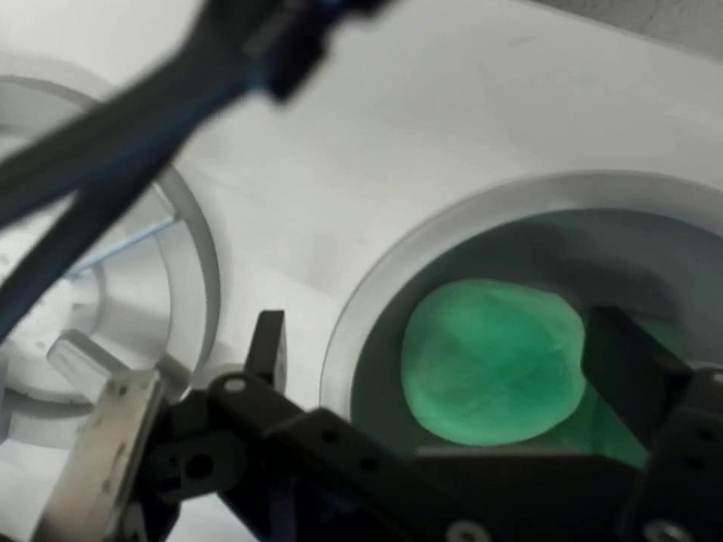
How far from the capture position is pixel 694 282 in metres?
0.17

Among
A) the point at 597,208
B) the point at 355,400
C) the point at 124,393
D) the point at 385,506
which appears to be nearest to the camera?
the point at 385,506

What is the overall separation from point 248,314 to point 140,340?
40mm

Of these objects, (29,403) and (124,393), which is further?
(29,403)

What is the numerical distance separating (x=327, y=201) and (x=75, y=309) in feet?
0.31

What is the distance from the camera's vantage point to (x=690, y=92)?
15.3cm

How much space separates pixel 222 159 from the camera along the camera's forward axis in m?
0.17

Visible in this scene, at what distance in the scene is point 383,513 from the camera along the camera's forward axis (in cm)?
7.3

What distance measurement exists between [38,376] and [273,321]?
111mm

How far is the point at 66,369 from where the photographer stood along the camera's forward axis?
0.18m

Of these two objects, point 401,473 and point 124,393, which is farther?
point 124,393

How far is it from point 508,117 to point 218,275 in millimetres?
104

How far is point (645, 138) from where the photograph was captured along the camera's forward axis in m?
0.16

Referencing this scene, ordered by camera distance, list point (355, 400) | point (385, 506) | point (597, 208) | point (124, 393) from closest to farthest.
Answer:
point (385, 506), point (124, 393), point (597, 208), point (355, 400)

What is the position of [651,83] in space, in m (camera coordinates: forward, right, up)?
(0.153, 0.078, 0.051)

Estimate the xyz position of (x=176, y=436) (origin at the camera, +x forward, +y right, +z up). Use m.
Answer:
(0.108, -0.037, -0.033)

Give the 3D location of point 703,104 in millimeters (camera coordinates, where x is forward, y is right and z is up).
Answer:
(153, 92, 45)

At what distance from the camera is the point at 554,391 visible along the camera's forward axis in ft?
0.58

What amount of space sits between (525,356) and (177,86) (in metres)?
0.13

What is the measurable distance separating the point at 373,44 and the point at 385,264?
0.06 meters

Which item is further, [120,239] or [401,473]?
[120,239]

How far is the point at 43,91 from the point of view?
164mm

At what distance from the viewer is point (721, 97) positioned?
152mm
